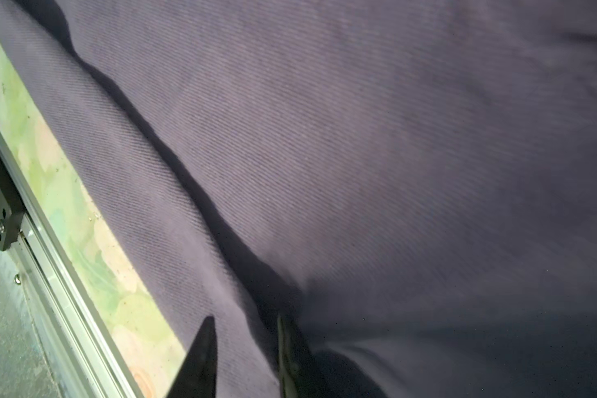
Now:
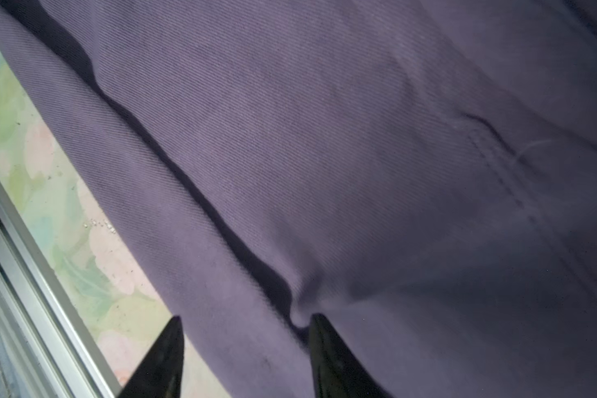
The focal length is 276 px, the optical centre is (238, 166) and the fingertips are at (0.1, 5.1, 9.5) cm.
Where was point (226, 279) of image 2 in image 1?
[218, 285]
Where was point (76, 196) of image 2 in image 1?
[79, 188]
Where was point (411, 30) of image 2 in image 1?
out of view
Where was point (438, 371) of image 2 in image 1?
out of view
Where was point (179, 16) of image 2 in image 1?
out of view
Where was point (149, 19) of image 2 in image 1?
out of view
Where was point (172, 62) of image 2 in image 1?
[143, 27]
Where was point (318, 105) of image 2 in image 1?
[315, 55]
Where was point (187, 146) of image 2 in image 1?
[166, 128]
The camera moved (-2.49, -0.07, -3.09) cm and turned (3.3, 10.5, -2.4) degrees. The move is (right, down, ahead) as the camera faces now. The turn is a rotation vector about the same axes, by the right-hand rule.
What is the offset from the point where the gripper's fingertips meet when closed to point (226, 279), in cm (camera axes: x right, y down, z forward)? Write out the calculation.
Match in image 1: (218, 285)
Lens distortion: small
With the camera's turn undone = (218, 285) rotated by (-3.3, -10.5, 2.4) degrees = (159, 307)
Shift in x = 159 − 226 = -67 px
Pixels from centre = 159 − 238 = -79 px
Depth = (focal length × move right − pixels from centre × move ahead) ÷ shift = (276 × (-2.49) − (-79) × (-3.09)) ÷ (-67) = (-687.24 − 244.11) ÷ (-67) = -931.35 ÷ (-67) = 13.9 cm
Right of the camera ≈ -0.6 cm
Down from the camera ≈ 5.3 cm
From the fingertips = (right, down, depth) − fingertips = (-0.6, 5.3, 13.9) − (0.1, 5.1, 9.5) = (-0.7, 0.2, 4.4) cm
Between the fingers? no
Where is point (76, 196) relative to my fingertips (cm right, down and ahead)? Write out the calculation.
Match in image 1: (79, 188)
Lens distortion: small
With the camera's turn undone = (79, 188) rotated by (-3.3, -10.5, 2.4) degrees = (0, 199)
Shift in x = 0 − 76 = -76 px
Pixels from centre = 0 − 238 = -238 px
Depth = (focal length × move right − pixels from centre × move ahead) ÷ shift = (276 × (-2.49) − (-238) × (-3.09)) ÷ (-76) = (-687.24 − 735.42) ÷ (-76) = -1422.66 ÷ (-76) = 18.7 cm
Right of the camera = (x − centre x) × depth ÷ focal length = (76 − 238) × 18.7 ÷ 276 = -11.0 cm
Down from the camera = (y − centre y) × depth ÷ focal length = (196 − 166) × 18.7 ÷ 276 = 2.0 cm
From the fingertips = (right, down, depth) − fingertips = (-11.0, 2.0, 18.7) − (0.1, 5.1, 9.5) = (-11.1, -3.1, 9.2) cm
Between the fingers? no
